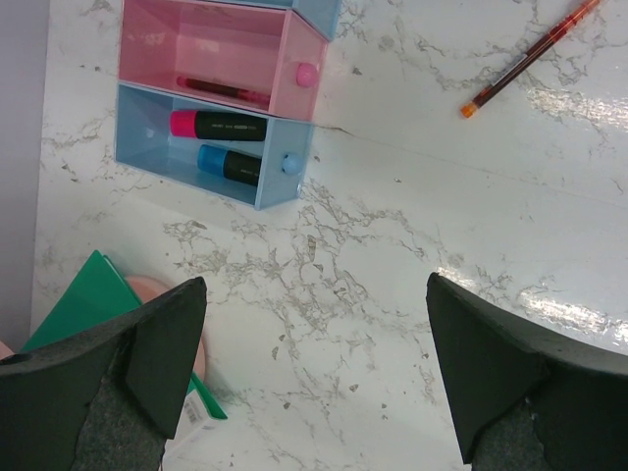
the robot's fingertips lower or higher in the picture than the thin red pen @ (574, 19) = lower
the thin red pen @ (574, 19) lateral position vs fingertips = 7.2 inches to the right
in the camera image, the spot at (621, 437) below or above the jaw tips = below
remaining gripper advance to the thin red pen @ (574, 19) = 8.2 inches
